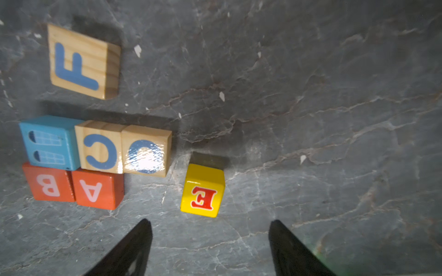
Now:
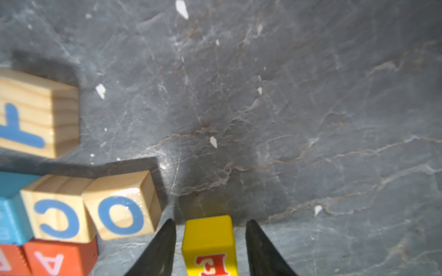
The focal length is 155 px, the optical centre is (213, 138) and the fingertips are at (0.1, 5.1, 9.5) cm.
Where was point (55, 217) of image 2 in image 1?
[98, 150]
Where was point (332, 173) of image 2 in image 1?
[314, 127]
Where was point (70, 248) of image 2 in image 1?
[107, 178]
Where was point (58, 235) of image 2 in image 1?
[99, 166]
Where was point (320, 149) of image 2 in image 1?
[304, 106]
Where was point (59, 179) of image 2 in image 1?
[101, 123]
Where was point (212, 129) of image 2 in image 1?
[221, 85]
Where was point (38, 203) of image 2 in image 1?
[87, 137]
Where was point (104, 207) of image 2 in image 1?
[135, 146]
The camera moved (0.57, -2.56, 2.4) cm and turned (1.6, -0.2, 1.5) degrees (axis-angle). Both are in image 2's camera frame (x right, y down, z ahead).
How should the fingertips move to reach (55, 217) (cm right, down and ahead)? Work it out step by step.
In image 1: (98, 150)
Lens distortion: small
With the camera's turn undone = (98, 150) rotated by (-1.6, 0.2, -1.5) degrees = (99, 157)
Shift in y = 157 - 217 = -60 px
Pixels from centre = 157 - 138 = 19 px
Depth = (focal length * move down - pixels from centre * move ahead) / shift = (155 * (-2.56) - 19 * 2.4) / (-60) = (-396.8 - 45.6) / (-60) = -442.4 / (-60) = 7.4 cm
Right of the camera ~ -7.6 cm
Down from the camera ~ 3.6 cm
Offset = (right, down, depth) - fingertips = (-7.6, 3.6, 7.4) - (0.1, 5.1, 9.5) = (-7.7, -1.5, -2.1) cm
Between the fingers? no
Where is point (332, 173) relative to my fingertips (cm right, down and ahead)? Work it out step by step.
In image 1: (314, 127)
Lens distortion: small
With the camera's turn undone = (314, 127) rotated by (-1.6, 0.2, -1.5) degrees = (314, 129)
Shift in y = 129 - 173 = -44 px
Pixels from centre = 129 - 138 = -9 px
Depth = (focal length * move down - pixels from centre * move ahead) / shift = (155 * (-2.56) - (-9) * 2.4) / (-44) = (-396.8 - (-21.6)) / (-44) = -375.2 / (-44) = 8.5 cm
Right of the camera = (x - centre x) * depth / focal length = (332 - 213) * 8.5 / 155 = 6.5 cm
Down from the camera = (y - centre y) * depth / focal length = (173 - 138) * 8.5 / 155 = 1.9 cm
Offset = (right, down, depth) - fingertips = (6.5, 1.9, 8.5) - (0.1, 5.1, 9.5) = (6.4, -3.2, -1.0) cm
Between the fingers? no
